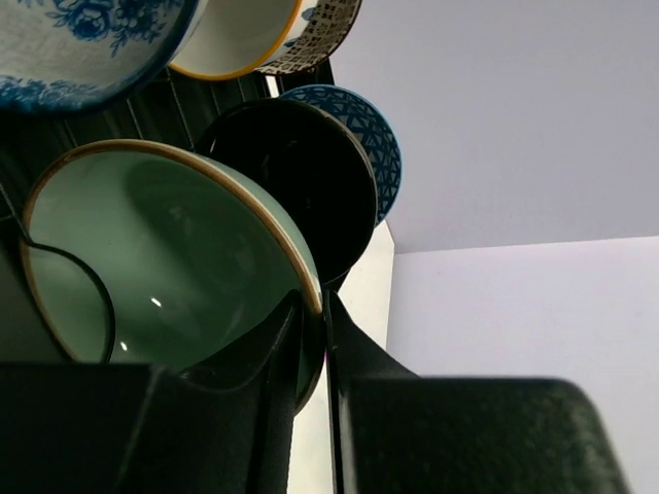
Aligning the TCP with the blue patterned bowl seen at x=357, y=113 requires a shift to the right.
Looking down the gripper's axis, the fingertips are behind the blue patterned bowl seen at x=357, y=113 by 162 mm.
